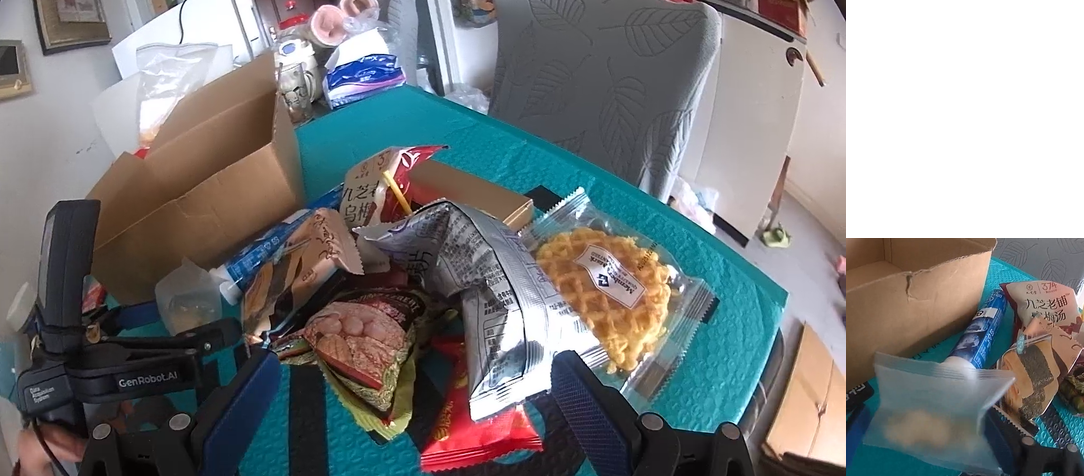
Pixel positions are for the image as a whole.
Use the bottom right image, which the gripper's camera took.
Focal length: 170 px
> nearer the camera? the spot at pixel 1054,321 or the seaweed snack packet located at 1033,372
the seaweed snack packet located at 1033,372
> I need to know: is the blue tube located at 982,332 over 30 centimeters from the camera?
no
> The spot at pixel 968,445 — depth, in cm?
about 9.7 centimeters
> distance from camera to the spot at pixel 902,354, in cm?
about 13.3 centimeters
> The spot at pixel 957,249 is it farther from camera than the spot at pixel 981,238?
yes
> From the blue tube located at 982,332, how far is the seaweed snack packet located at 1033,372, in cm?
about 5.3 centimeters
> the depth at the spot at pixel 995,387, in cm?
about 11.5 centimeters
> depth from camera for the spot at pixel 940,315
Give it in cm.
about 13.3 centimeters
